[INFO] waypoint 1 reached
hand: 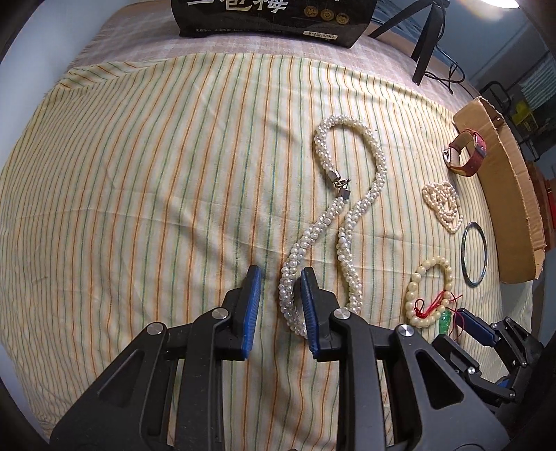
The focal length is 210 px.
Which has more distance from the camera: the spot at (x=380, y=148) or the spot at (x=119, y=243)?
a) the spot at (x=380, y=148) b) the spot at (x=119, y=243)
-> a
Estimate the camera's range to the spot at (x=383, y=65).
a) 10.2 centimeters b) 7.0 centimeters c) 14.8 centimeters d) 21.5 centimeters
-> d
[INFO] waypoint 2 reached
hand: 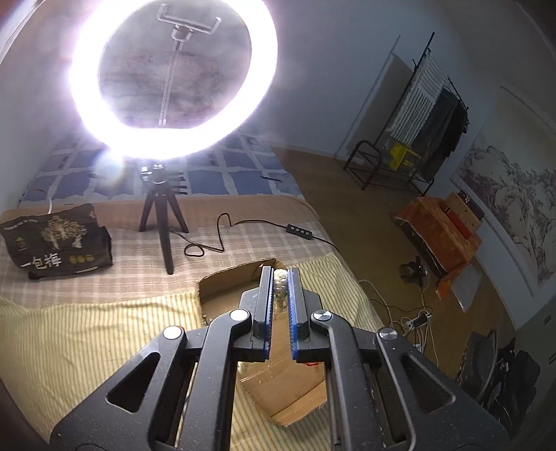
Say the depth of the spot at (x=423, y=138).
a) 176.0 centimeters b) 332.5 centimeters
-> a
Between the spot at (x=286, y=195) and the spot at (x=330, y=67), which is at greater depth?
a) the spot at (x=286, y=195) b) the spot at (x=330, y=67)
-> b
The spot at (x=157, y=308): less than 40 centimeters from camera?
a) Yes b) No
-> a
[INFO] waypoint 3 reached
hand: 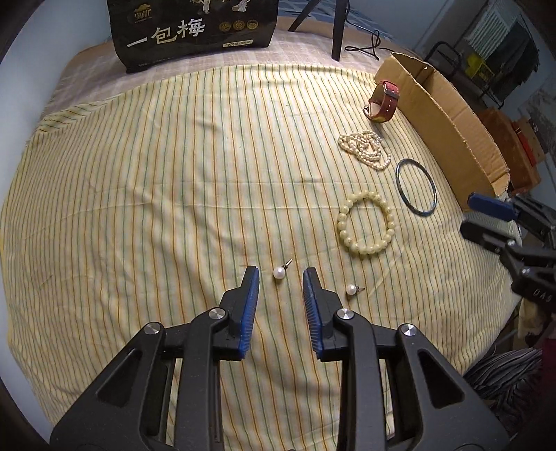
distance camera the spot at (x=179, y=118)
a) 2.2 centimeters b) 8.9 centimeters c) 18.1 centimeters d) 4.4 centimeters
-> c
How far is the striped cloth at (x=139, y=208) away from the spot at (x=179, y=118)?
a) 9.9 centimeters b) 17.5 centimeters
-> a
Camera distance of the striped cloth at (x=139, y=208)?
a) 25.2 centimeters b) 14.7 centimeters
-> b
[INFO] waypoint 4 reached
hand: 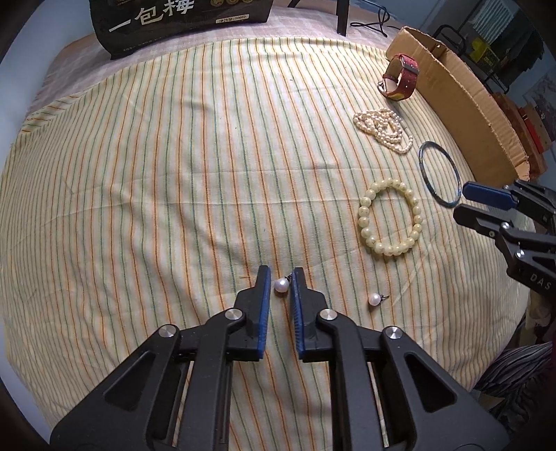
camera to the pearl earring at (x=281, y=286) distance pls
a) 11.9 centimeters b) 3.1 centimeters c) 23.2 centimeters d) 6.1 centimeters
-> a
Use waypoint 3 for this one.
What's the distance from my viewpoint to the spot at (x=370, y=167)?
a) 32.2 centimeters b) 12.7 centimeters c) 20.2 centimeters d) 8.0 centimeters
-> c
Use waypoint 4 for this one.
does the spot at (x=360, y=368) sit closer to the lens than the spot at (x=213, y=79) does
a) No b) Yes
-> b
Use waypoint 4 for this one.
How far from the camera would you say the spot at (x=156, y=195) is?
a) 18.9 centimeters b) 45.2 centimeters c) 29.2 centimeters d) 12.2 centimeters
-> d
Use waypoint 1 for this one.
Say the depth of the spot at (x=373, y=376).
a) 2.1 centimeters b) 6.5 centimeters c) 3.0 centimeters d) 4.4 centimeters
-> d
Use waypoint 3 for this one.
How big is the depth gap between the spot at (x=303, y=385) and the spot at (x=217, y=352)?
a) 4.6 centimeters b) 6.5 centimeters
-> b
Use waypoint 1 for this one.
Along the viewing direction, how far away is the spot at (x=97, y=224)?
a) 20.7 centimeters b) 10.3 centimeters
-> b
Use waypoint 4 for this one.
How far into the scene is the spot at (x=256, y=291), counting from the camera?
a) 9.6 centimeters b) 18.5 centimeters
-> a
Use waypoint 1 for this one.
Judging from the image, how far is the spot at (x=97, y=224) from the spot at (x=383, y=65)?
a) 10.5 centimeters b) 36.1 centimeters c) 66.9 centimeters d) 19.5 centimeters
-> b
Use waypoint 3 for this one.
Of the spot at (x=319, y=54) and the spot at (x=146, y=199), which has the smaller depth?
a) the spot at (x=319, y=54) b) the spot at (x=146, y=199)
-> b
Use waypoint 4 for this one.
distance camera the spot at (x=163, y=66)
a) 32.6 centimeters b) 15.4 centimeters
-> b
